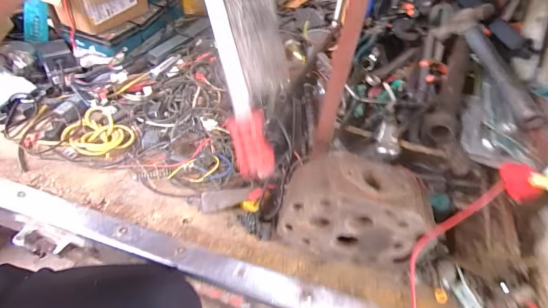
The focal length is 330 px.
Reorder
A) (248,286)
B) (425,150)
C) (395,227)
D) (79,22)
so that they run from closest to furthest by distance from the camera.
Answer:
(395,227) → (248,286) → (425,150) → (79,22)

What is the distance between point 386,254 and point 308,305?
0.135 m

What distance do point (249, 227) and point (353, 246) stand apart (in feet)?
0.538

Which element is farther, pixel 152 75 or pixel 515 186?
pixel 152 75

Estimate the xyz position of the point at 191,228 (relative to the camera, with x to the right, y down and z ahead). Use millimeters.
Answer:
(-134, 123, 537)

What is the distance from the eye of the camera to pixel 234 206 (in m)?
0.567

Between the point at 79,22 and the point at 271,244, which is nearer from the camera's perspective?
the point at 271,244

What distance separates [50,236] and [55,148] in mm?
168

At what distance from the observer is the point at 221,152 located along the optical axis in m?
0.609

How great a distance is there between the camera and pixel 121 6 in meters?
0.755

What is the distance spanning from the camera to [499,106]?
1.777 feet

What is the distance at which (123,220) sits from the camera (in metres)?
0.537

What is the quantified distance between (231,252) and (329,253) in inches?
6.03

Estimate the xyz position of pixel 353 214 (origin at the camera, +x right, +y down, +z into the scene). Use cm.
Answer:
(10.4, 8.0, 43.1)

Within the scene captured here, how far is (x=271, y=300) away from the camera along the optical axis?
47.9 cm

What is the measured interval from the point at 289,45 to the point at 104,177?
55.6 centimetres

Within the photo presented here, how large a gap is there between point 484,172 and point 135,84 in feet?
2.311

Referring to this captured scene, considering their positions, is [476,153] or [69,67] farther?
[69,67]

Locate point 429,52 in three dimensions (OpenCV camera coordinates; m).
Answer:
(0.354, -0.231, 0.750)

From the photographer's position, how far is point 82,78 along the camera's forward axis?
0.702 meters

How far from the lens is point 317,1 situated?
1.036 metres

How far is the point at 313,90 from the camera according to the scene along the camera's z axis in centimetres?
74.2

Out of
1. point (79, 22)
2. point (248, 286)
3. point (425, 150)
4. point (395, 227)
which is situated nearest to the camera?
point (395, 227)
